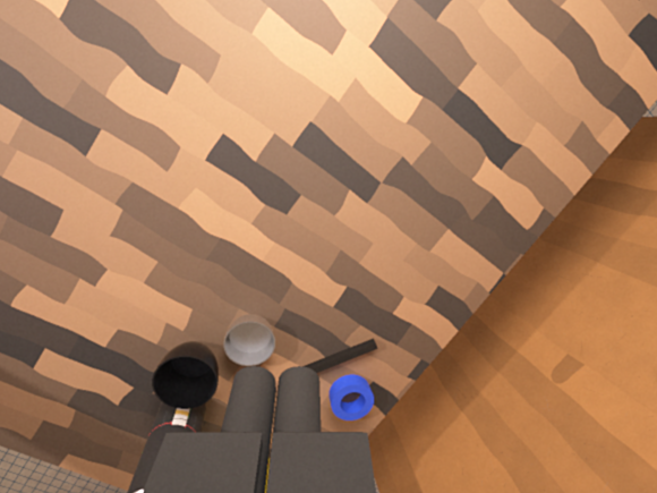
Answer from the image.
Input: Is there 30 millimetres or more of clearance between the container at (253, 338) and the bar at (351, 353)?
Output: Yes.
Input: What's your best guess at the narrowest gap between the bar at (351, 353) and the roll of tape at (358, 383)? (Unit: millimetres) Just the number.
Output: 28
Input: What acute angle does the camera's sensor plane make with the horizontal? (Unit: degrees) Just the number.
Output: 20
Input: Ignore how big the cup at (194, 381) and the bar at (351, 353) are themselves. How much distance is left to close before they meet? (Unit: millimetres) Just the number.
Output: 98
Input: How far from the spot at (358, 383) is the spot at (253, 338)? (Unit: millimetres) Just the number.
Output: 142
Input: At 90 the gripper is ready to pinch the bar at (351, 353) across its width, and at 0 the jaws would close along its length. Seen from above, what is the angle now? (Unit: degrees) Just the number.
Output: 21
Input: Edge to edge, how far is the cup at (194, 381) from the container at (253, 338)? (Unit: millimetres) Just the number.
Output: 12
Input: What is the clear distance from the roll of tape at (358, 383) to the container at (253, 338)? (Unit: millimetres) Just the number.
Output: 100
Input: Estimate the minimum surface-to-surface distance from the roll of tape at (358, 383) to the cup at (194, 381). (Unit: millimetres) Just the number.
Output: 142
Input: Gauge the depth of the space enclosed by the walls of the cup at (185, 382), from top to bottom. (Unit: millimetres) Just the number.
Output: 40
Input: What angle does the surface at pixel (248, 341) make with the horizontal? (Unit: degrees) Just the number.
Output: 0
